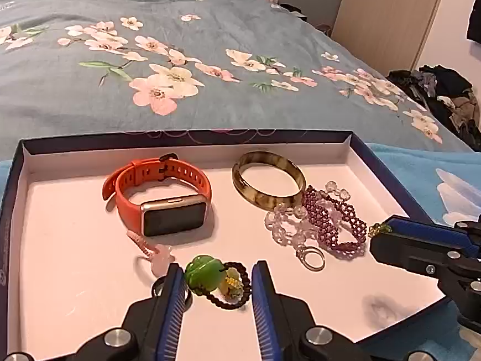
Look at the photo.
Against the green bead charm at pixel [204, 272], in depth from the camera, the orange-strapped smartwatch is farther.
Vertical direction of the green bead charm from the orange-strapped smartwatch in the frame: down
